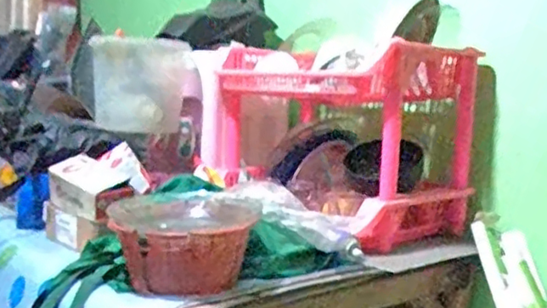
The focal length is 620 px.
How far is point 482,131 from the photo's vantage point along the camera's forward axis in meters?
1.173

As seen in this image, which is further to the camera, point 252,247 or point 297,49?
point 297,49

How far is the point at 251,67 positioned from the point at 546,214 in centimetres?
62.8

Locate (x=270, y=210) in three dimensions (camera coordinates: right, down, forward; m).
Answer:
(-0.004, 0.084, 0.915)

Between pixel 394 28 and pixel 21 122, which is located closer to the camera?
pixel 394 28

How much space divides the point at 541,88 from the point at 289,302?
61.0 centimetres

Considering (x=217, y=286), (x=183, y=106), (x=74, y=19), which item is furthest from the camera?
(x=74, y=19)

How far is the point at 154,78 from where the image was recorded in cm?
128.0

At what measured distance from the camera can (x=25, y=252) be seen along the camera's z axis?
3.515ft

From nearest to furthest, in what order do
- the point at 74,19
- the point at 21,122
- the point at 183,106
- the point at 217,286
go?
the point at 217,286 < the point at 21,122 < the point at 183,106 < the point at 74,19

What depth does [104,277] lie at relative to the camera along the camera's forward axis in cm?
86.2

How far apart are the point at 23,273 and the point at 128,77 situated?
0.431 m

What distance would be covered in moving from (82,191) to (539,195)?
81.1cm

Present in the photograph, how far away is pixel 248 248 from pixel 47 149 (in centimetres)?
46.3

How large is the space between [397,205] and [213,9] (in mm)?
616

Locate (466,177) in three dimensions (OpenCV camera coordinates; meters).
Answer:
(0.368, 0.044, 1.178)

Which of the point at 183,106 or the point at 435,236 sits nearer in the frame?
the point at 435,236

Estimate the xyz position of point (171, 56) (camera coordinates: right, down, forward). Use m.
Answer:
(-0.209, -0.200, 1.270)

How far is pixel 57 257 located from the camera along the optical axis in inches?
41.58

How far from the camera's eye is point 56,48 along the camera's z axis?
218.2 centimetres

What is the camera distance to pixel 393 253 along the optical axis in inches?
40.65

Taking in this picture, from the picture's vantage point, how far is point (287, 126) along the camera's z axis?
1.406 m

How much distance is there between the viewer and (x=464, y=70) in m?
1.143
